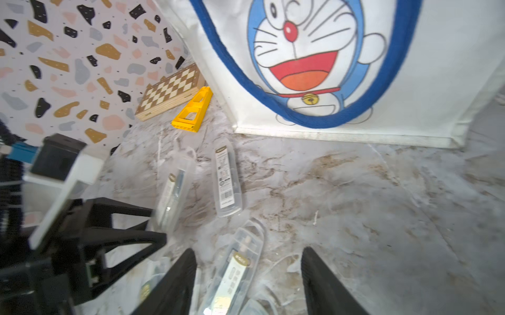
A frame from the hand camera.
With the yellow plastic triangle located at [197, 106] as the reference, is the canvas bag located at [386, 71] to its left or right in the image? Right.
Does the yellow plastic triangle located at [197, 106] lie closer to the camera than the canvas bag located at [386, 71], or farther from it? Farther.
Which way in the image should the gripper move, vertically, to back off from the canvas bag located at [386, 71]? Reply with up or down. Down.
